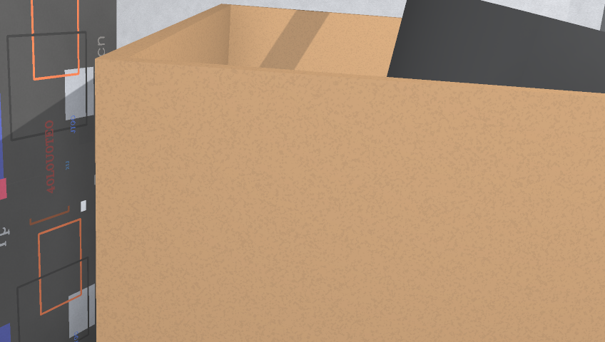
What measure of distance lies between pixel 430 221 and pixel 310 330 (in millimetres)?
61

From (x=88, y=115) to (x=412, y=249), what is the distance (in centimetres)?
17.6

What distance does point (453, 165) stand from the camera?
24.7 centimetres

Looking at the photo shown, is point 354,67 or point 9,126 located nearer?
point 9,126

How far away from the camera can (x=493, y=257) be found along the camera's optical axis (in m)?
0.256

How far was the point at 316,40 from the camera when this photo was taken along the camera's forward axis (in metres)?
0.620

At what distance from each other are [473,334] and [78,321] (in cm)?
20.6

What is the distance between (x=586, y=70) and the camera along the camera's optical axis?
0.271 meters

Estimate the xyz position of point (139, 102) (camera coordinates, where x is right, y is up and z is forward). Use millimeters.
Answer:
(-56, 23, 240)

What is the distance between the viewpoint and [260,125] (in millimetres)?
242

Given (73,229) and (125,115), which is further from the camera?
(73,229)

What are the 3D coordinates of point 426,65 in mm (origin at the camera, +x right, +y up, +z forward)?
(55, 47, 313)

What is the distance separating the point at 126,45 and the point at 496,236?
15.9 cm

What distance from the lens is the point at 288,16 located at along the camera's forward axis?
2.016ft

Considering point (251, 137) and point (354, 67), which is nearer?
point (251, 137)

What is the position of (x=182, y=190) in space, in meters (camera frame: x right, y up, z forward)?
(-0.043, -0.007, 0.249)

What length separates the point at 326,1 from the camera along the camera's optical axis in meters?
3.026

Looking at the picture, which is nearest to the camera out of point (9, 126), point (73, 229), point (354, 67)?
point (9, 126)

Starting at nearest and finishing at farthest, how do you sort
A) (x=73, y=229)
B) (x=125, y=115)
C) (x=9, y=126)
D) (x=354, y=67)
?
(x=125, y=115)
(x=9, y=126)
(x=73, y=229)
(x=354, y=67)

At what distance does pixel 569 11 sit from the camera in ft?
8.364

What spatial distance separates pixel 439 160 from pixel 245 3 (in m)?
3.101

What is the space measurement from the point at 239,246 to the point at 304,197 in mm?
30

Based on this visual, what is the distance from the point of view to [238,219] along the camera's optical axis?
9.91 inches
